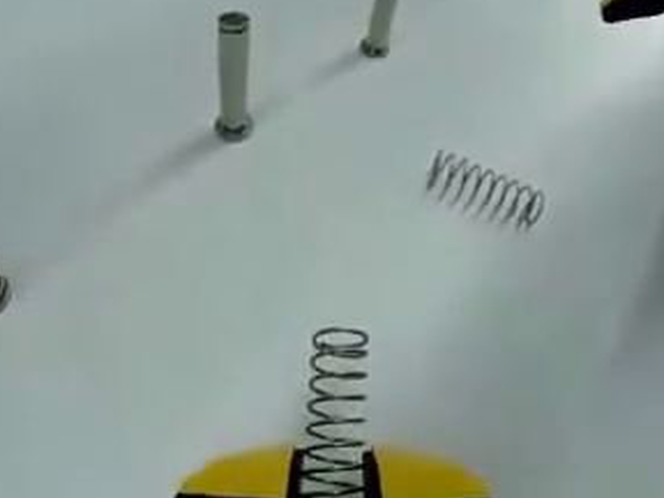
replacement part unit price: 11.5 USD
1. Where along the depth axis is the surface at x=614, y=229, counting from the camera? No need to be exact. Tell me briefly.
Roughly 21 centimeters.
2. Please tell me the depth of the spring seen at x=337, y=409 as seen from the camera. No need to be exact. Tell me briefly.
The spring seen at x=337, y=409 sits about 15 centimeters away.
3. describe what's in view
A gripper with yellow and black parts is at the bottom edge with a metal coil between its jaws, while another coil lies on a pale surface near some upright light-coloured posts.
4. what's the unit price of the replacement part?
It's 11.5 USD.
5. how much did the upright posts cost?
I can't tell their cost from a photo.
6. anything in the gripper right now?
Yes, a dark wire coil spring is between its jaws.
